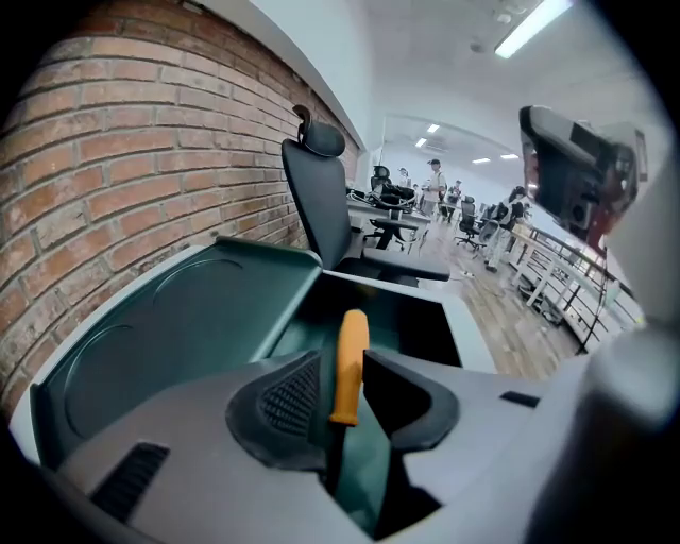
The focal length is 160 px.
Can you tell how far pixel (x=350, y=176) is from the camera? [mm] About 2181 mm
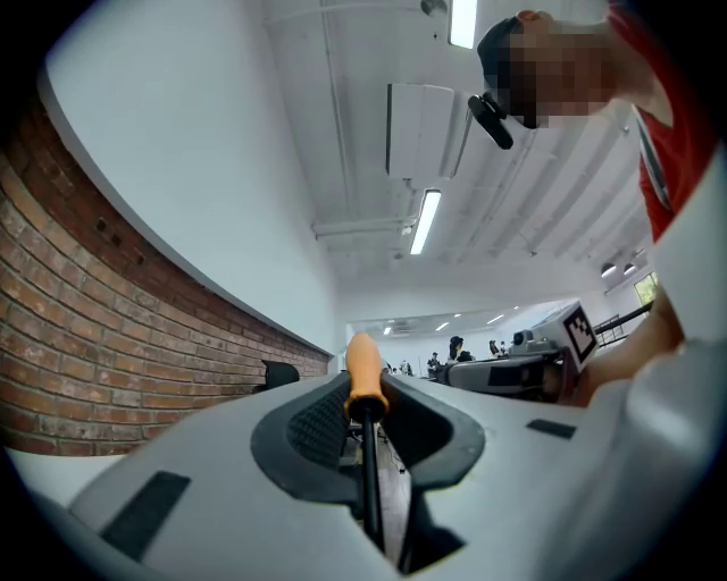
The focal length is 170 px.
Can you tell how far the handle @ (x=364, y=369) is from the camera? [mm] About 106 mm
